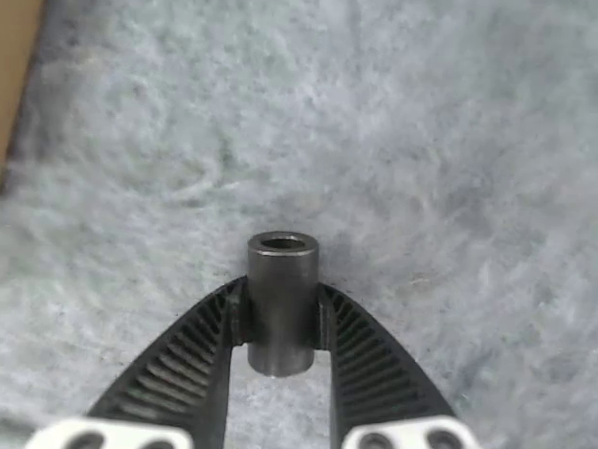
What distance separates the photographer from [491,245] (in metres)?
0.127

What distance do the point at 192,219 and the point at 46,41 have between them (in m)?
0.061

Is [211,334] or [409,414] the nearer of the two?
[409,414]

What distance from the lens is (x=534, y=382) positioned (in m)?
0.136

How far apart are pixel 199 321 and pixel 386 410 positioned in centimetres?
4.9

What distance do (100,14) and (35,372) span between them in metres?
0.108

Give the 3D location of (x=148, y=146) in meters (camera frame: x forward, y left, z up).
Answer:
(0.122, 0.042, 0.022)

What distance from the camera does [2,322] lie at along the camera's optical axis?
0.438 ft

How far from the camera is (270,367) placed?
118 mm

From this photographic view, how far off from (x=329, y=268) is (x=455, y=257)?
0.038 meters

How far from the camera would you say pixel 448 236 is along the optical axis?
0.418 feet

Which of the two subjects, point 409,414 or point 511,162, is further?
point 511,162

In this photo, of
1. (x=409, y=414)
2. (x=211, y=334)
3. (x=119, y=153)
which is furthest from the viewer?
(x=119, y=153)

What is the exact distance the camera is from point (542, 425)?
5.47 inches

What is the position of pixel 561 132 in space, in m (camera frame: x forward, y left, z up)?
(0.120, -0.074, 0.026)

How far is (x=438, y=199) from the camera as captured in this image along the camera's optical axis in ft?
0.410

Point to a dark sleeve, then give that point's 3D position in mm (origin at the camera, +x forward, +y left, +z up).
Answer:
[280, 268], at (111, 5, -11)

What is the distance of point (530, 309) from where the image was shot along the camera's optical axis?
131 mm
